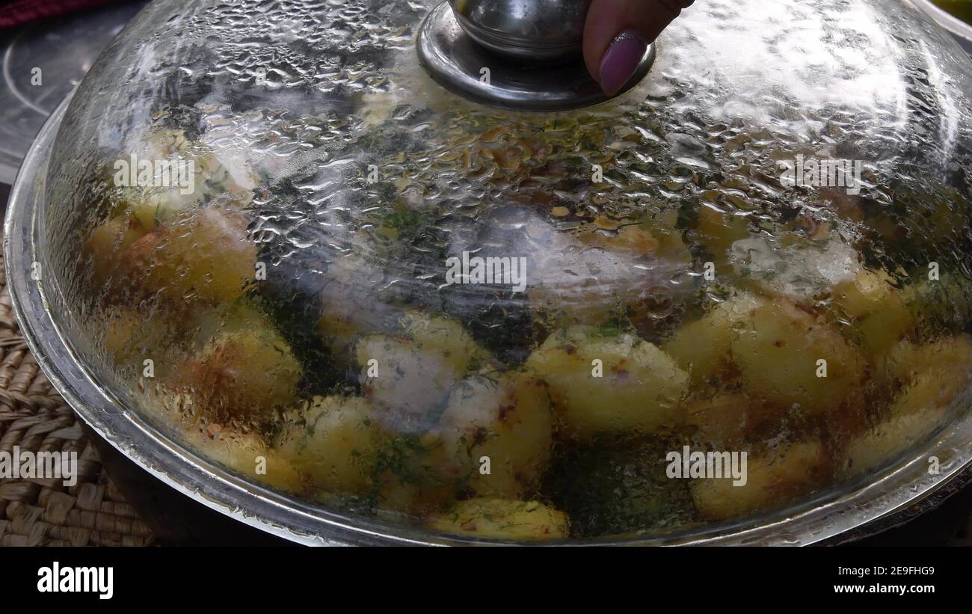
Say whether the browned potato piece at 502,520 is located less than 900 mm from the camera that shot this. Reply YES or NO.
YES

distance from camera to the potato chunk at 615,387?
382 mm

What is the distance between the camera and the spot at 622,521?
386 mm

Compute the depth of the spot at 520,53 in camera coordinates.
409 mm

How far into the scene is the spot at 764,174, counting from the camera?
404 mm

